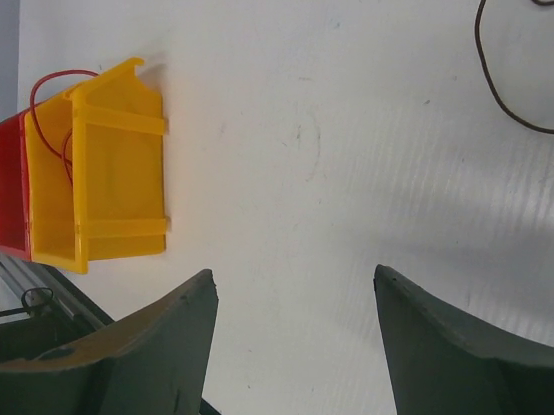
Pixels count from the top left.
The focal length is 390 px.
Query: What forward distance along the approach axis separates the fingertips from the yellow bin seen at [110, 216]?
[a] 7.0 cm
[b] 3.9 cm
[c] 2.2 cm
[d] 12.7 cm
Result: [d]
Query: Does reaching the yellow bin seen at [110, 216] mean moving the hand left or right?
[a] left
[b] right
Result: [a]
